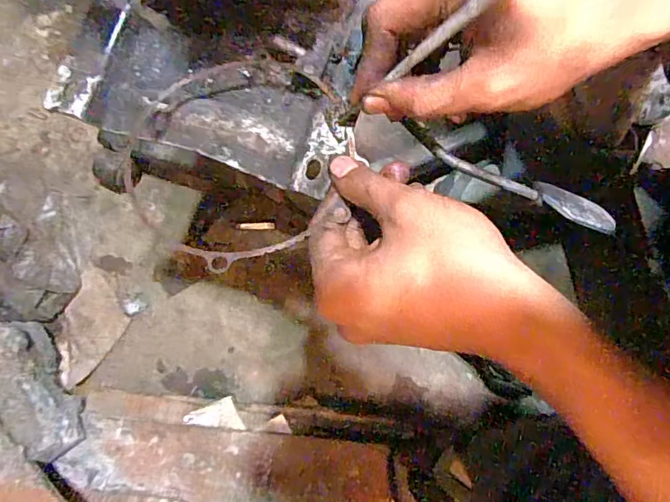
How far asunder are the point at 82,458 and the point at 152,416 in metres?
0.088

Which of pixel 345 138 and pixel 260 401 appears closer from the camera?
pixel 345 138

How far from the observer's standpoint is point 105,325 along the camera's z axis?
2.245 feet

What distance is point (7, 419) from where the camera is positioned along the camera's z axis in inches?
22.00

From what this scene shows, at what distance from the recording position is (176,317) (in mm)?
686

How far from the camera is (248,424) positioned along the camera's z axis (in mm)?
618

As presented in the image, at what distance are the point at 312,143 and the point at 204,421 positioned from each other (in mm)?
465

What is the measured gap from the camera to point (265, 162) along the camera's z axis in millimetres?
293

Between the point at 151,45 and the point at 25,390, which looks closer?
the point at 151,45

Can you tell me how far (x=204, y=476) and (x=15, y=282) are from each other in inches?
14.44

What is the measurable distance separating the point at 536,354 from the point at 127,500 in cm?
57.7

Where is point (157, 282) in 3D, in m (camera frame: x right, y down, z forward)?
(-0.241, 0.043, 0.698)

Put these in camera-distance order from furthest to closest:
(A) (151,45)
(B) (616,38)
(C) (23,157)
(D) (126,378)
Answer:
(C) (23,157) > (D) (126,378) > (A) (151,45) > (B) (616,38)

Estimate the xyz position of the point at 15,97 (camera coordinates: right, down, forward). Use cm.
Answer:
(-47.3, -23.0, 77.3)

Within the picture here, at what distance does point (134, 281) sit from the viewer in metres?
0.699

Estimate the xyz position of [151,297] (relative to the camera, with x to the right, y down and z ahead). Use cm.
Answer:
(-24.8, 6.3, 69.3)

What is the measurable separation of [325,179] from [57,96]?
0.549 ft

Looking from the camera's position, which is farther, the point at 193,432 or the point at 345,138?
the point at 193,432

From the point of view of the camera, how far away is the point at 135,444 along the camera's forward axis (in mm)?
612

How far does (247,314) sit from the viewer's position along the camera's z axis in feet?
2.247

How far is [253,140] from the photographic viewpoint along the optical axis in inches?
11.51

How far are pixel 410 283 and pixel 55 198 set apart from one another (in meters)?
0.663

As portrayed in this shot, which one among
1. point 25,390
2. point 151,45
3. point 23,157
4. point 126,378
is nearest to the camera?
point 151,45
